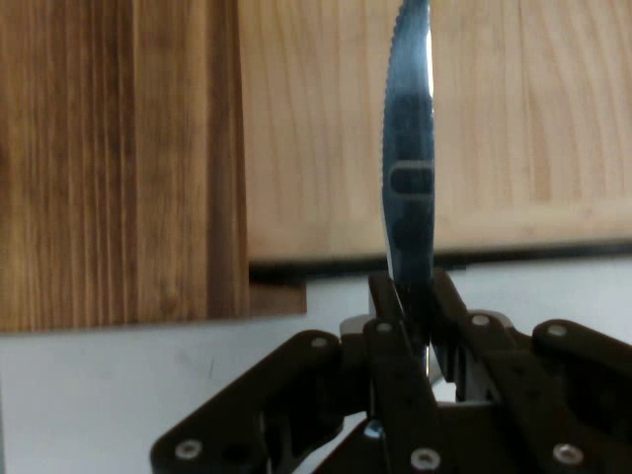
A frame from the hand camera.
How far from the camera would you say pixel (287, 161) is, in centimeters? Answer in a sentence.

From the lens, pixel (287, 161) is about 38.8cm away.

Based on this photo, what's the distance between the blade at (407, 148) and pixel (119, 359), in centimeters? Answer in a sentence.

In the real scene, the blade at (407, 148) and pixel (119, 359) are separated by 31.7cm, point to point.

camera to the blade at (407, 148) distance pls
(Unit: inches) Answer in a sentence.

The camera sees the blade at (407, 148) at a depth of 6.7in.

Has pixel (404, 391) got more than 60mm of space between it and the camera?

yes

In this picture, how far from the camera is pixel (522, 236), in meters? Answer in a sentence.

Pixel (522, 236) appears at a camera distance of 0.369m.

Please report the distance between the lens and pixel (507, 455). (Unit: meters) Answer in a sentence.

Looking through the camera, pixel (507, 455) is about 0.102m away.

